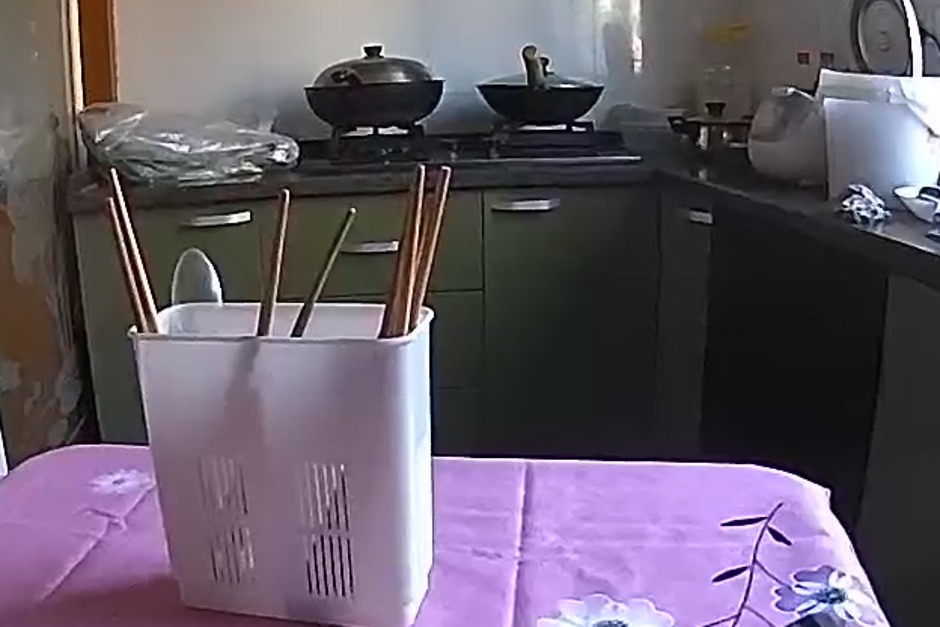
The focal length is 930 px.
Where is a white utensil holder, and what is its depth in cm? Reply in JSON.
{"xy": [289, 448], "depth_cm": 44.5}
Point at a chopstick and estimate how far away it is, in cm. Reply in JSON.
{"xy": [146, 312], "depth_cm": 47.5}
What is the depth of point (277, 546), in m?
0.467
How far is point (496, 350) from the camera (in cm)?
205.1
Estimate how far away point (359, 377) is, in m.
0.423
